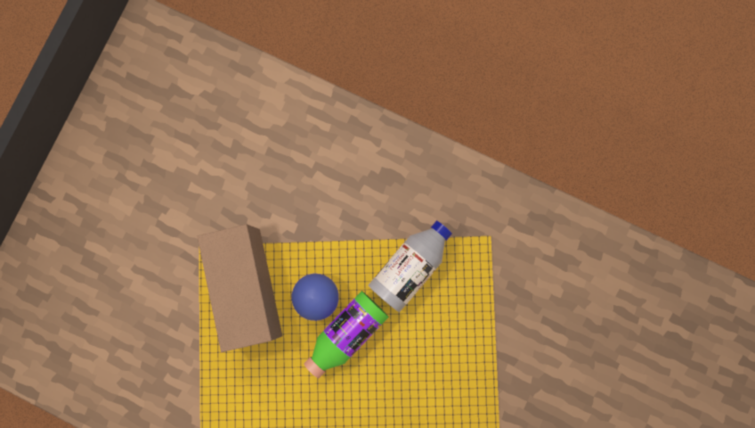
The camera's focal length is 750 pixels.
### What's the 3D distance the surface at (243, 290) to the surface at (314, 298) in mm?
97

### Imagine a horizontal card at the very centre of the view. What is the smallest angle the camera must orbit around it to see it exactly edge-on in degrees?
84

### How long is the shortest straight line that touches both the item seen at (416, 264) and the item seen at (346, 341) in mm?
12

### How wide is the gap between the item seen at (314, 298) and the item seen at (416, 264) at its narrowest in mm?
43

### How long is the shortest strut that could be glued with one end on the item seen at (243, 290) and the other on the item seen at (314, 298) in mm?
29

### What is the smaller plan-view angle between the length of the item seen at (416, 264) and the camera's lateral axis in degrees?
49

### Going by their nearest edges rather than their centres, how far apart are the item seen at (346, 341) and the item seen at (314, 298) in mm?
8

